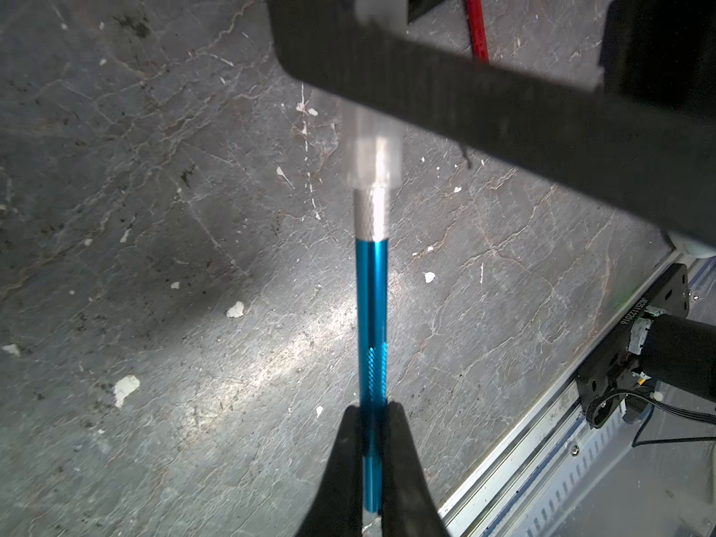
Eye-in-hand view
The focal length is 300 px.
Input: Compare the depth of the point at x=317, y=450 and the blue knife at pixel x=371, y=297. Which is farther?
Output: The point at x=317, y=450.
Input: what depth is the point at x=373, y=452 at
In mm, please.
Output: Close to 83mm.
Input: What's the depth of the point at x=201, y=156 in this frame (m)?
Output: 0.132m, roughly.
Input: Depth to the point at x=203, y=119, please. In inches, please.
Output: Approximately 5.1in.
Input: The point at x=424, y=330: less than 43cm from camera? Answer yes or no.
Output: Yes
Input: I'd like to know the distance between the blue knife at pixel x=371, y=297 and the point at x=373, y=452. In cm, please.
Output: Approximately 4.2cm.
